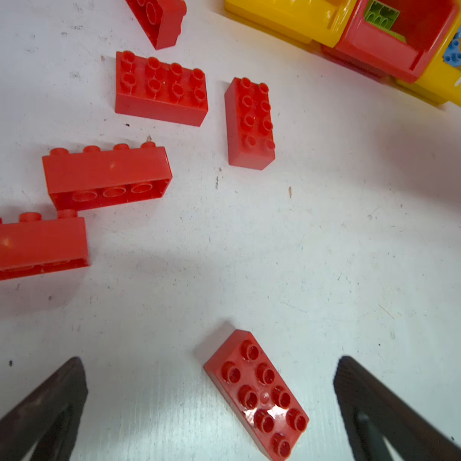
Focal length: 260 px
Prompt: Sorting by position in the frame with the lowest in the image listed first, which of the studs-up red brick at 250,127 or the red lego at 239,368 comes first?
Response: the red lego

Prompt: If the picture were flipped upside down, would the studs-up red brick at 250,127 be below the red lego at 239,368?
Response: yes

